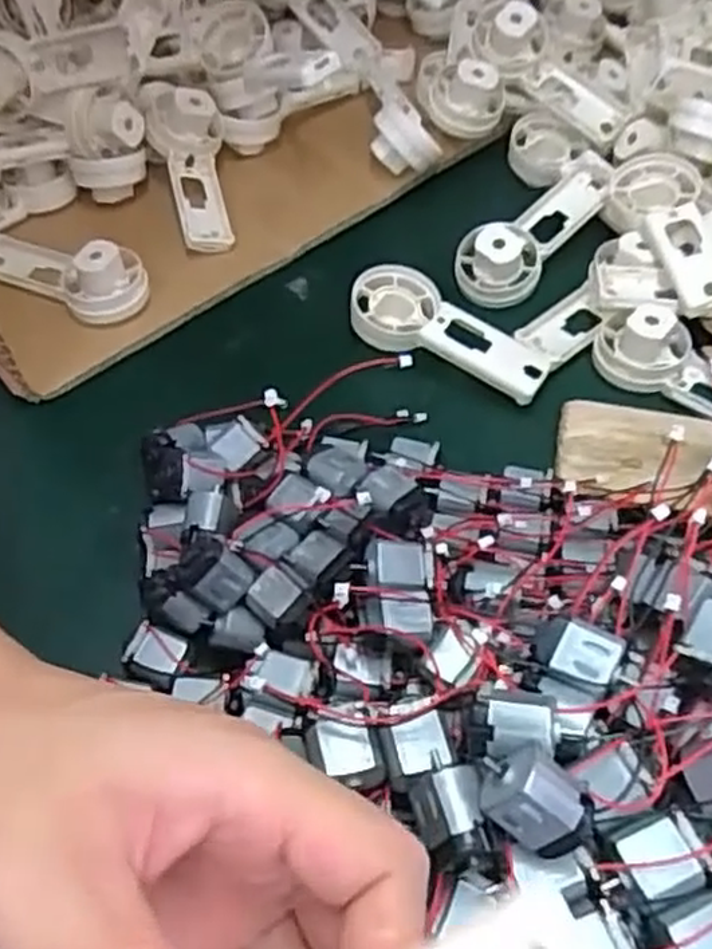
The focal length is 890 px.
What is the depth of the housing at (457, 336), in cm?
39.7
